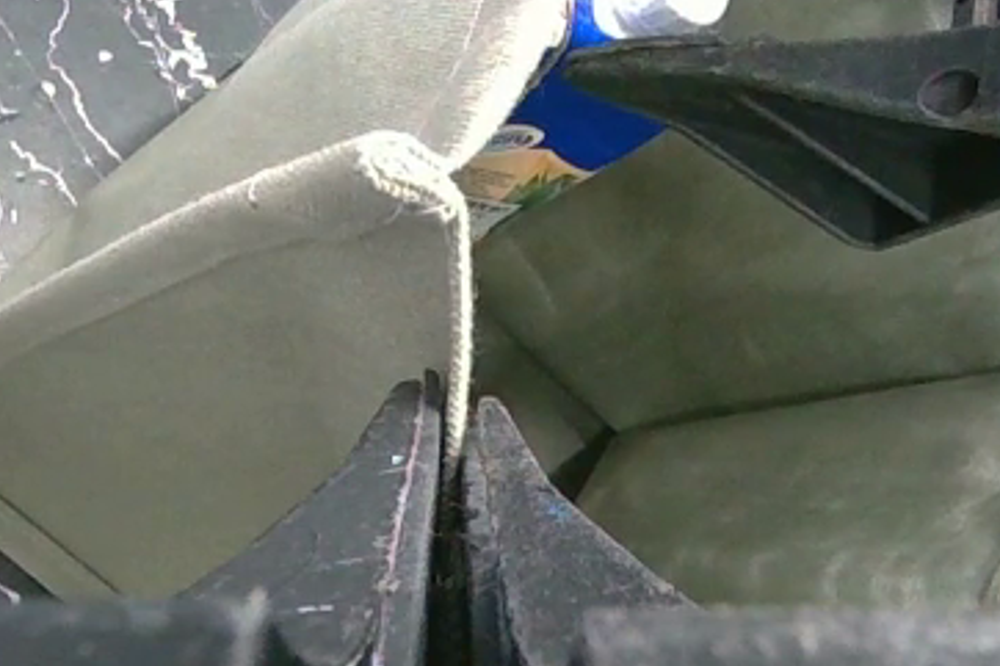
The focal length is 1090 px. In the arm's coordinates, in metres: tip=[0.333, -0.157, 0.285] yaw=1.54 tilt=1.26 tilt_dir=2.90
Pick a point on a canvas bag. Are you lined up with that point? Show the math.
Canvas bag: pixel (984, 413)
Spot straight below the gripper: (56, 531)
Offset right in the picture: about 0.196 m
Offset up in the picture: about 0.029 m
Picture right, in the arm's axes = (cos(yaw), sin(yaw)) = (cos(1.54), sin(1.54)) = (0.031, 1.000)
Picture up, in the arm's axes = (-sin(yaw), cos(yaw)) = (-1.000, 0.031)
Move = offset right * picture right + offset up * picture up = 0.196 * (0.031, 1.000) + 0.029 * (-1.000, 0.031) = (-0.023, 0.197) m
Goal = tip + move = (0.333, -0.157) + (-0.023, 0.197) = (0.310, 0.040) m
Distance to move = sqrt((-0.023)^2 + 0.197^2) = 0.198 m
Lined up (within 0.02 m)? 0.198 >= 0.02, so no
